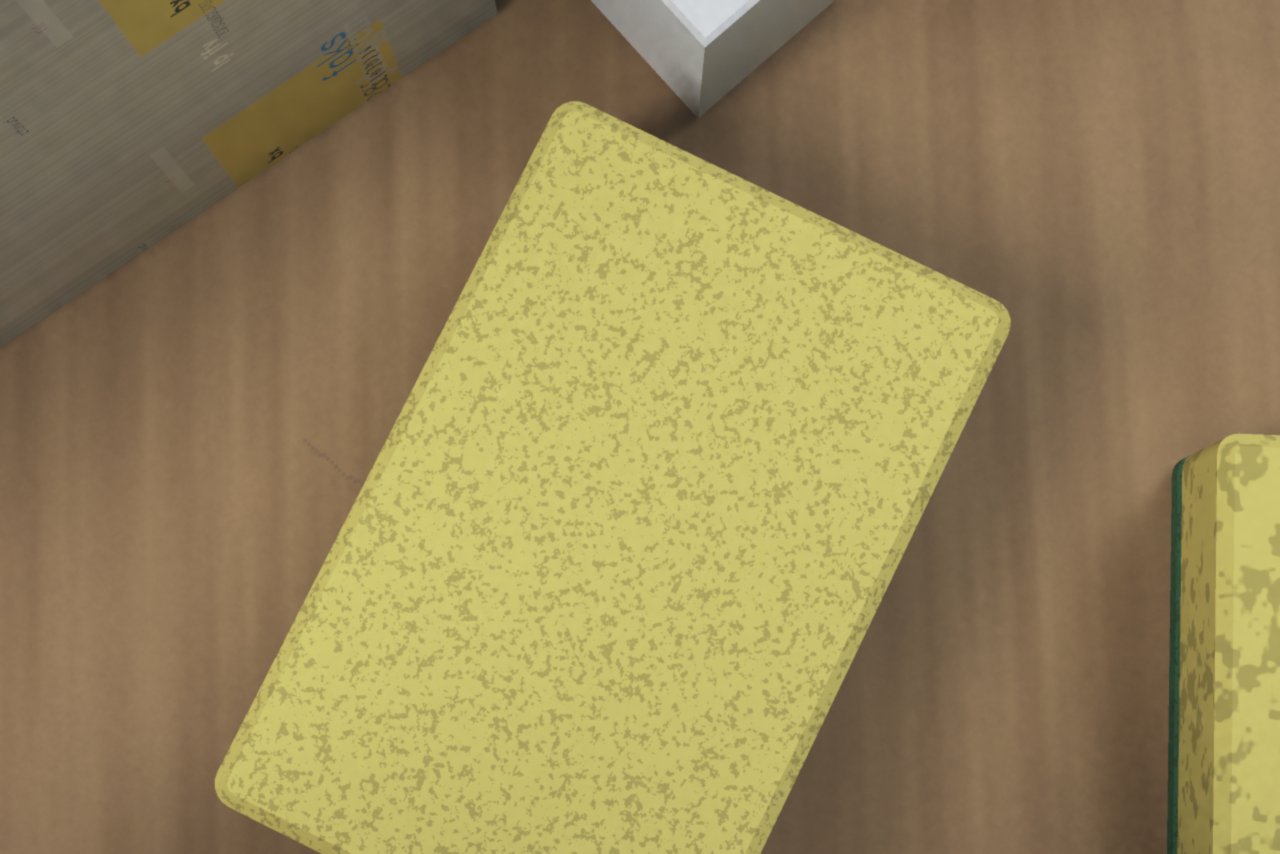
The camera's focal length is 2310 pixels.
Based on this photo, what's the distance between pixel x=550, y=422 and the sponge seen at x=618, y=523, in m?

0.017 m

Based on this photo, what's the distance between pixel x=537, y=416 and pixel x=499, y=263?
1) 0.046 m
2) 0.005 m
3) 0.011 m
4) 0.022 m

4)

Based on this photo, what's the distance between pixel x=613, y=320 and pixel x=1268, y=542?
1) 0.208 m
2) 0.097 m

2)

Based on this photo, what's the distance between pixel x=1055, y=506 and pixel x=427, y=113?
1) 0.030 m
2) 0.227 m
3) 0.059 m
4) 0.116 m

4)

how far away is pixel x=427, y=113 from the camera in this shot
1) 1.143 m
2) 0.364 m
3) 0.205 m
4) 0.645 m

2)

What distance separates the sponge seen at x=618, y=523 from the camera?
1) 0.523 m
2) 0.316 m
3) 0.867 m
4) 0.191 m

2)

